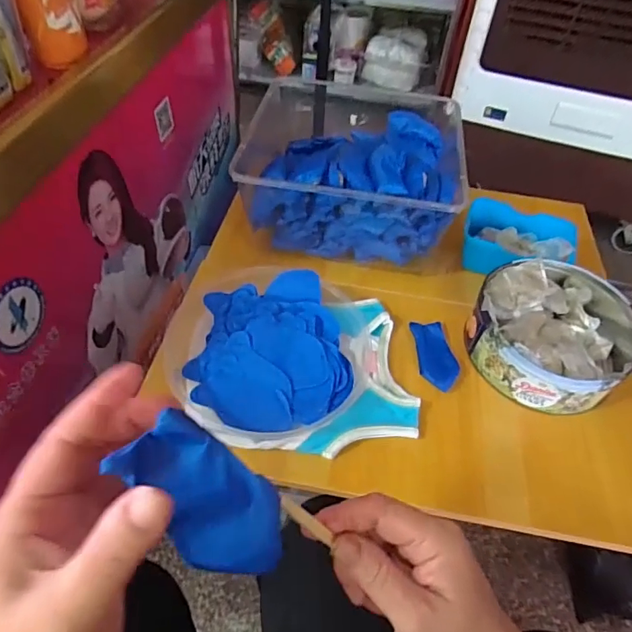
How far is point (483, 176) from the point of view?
4.521 ft

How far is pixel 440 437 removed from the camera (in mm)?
529

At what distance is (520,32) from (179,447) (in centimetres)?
122.3

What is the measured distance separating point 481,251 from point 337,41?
1.331m

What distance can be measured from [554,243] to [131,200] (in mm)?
641

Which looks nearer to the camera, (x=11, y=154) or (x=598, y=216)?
(x=11, y=154)

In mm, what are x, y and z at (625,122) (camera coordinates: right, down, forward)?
(727, -454, 1114)

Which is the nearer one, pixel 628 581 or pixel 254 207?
pixel 254 207

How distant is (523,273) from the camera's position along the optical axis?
0.606 meters

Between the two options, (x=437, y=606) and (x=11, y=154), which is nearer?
(x=437, y=606)

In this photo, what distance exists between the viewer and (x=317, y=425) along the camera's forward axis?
51.7 centimetres

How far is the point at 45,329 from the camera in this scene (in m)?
0.606

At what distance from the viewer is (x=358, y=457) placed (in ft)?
1.688

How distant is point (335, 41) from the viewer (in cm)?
165.6

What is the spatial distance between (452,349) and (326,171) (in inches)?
11.32

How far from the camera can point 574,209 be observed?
780 millimetres

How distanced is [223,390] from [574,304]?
0.457 metres

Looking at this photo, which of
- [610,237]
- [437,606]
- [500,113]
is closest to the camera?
[437,606]

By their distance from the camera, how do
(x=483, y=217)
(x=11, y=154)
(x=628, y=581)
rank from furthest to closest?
(x=628, y=581)
(x=483, y=217)
(x=11, y=154)

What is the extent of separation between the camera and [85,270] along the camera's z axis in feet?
2.188

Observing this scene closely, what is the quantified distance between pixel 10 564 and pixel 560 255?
0.676 m

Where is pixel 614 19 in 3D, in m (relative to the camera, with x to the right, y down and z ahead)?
(0.622, -0.618, 0.988)

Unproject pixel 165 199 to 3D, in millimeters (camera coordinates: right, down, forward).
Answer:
(-277, -215, 874)
